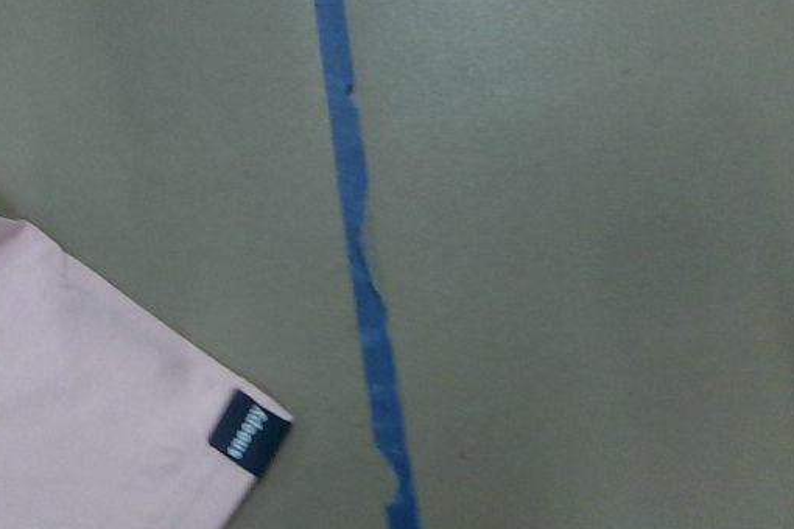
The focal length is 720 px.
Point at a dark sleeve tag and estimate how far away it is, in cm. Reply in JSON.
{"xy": [248, 434], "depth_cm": 23.0}
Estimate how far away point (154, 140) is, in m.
0.249
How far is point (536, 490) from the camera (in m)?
0.216
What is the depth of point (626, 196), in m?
0.223
